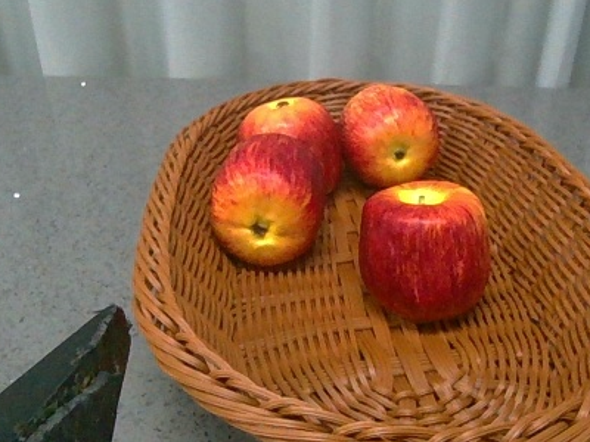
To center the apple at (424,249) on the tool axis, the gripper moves 4 cm right and 9 cm down.
